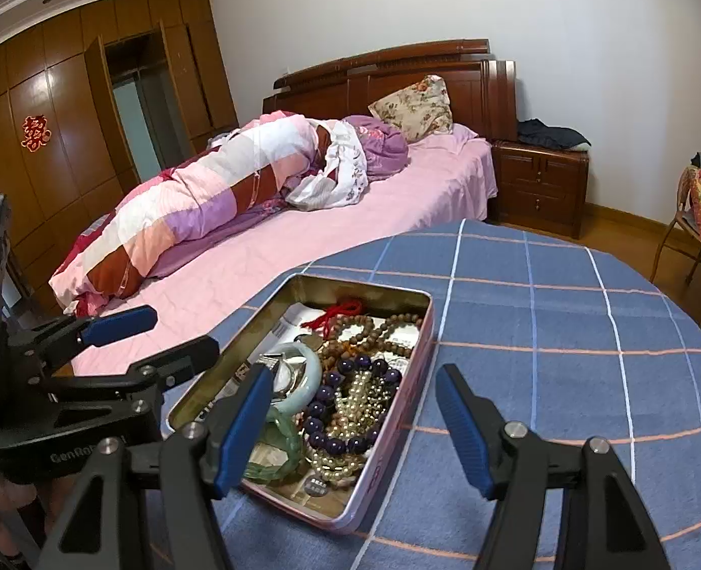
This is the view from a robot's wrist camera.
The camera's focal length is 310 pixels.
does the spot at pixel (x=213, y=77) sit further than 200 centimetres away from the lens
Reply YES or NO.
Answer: YES.
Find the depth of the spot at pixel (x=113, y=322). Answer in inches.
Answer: The camera is 6.3 inches from the spot at pixel (x=113, y=322).
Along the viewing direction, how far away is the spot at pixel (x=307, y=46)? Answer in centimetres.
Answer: 193.8 centimetres, roughly.
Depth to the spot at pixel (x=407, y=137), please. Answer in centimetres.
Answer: 148.4 centimetres.
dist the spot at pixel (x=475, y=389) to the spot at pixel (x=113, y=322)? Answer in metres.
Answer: roughly 0.272 metres
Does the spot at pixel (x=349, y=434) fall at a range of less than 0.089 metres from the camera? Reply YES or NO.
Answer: NO.
